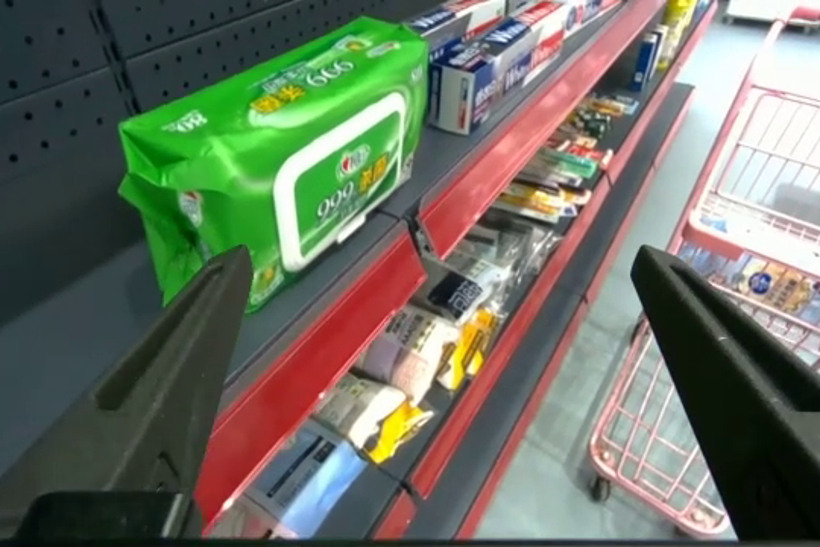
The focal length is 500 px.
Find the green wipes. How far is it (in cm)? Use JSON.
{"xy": [287, 152], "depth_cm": 24.7}
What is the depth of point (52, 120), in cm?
43.3
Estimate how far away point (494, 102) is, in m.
0.462
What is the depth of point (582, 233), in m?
1.036
